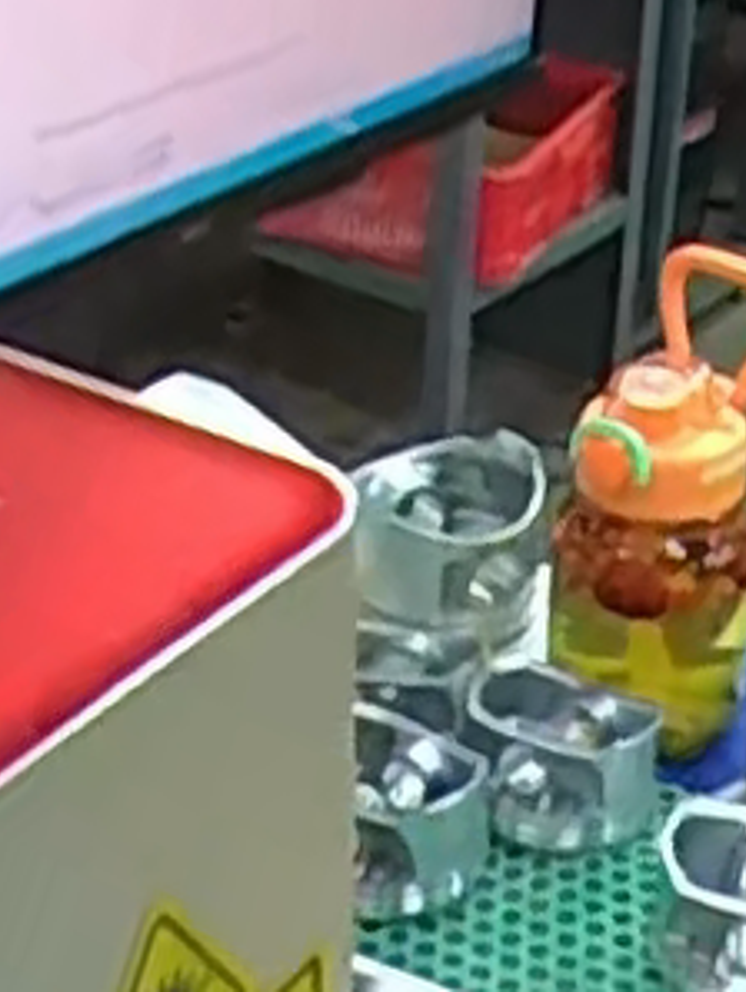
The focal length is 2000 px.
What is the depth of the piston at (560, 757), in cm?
79.4
